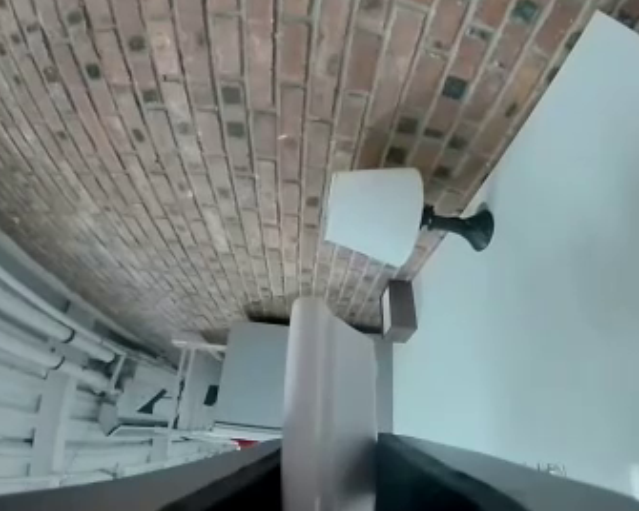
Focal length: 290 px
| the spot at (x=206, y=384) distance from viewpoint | 194.6 centimetres |
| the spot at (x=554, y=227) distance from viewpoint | 39.5 centimetres |
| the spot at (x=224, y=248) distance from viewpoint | 99.8 centimetres |
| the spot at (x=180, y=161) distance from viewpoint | 68.7 centimetres |
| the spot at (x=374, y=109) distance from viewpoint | 54.0 centimetres |
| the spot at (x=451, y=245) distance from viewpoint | 78.2 centimetres |
